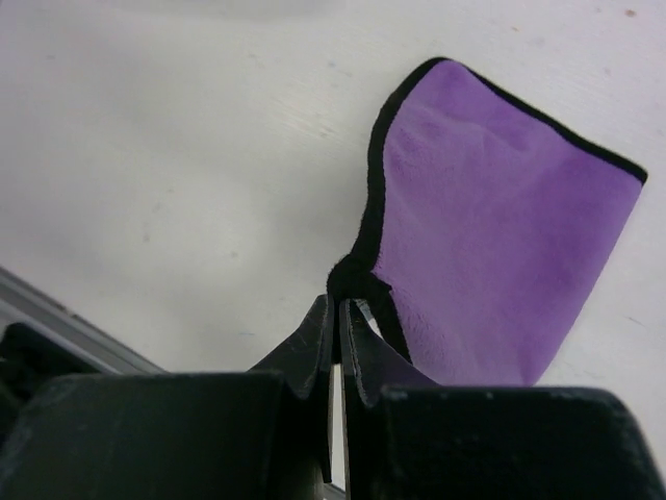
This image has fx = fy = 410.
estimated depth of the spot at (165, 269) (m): 0.417
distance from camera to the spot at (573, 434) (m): 0.031
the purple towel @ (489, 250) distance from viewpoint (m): 0.363
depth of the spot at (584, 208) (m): 0.347
